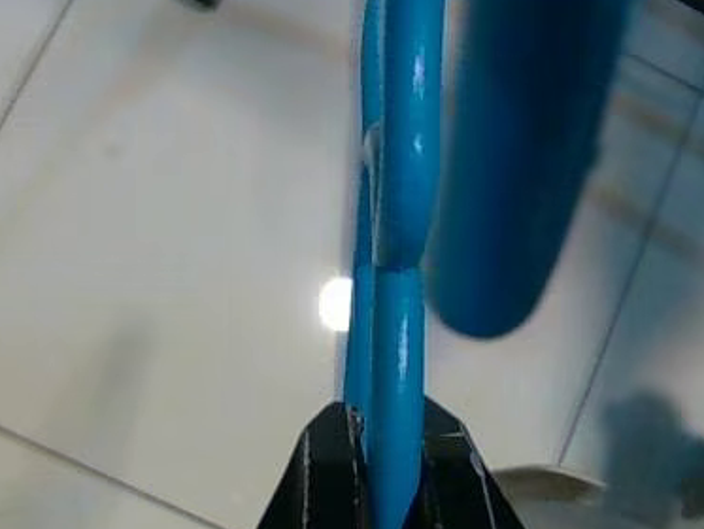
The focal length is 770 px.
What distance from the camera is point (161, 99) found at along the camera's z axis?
66.7cm

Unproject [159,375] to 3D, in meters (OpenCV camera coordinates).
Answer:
(-0.160, 0.091, 0.619)

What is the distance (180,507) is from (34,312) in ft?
0.66

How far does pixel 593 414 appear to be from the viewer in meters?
0.69

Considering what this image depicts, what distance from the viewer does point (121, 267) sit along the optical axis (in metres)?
0.63

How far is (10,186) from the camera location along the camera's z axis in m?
0.63

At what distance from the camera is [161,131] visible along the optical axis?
0.66 meters

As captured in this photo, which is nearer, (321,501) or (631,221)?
(321,501)

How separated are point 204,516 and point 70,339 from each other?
0.18m

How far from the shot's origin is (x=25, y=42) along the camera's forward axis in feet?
2.15

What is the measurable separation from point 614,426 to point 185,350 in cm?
39.7

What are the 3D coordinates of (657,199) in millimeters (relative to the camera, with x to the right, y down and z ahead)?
(301, -64, 768)

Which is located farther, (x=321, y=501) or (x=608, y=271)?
(x=608, y=271)

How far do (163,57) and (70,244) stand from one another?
0.602 feet

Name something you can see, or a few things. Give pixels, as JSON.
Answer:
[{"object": "blue plastic hanger", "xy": [399, 197]}]

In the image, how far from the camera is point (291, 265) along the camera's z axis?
65.7cm

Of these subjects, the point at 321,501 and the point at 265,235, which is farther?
the point at 265,235

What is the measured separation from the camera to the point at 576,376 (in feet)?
2.29
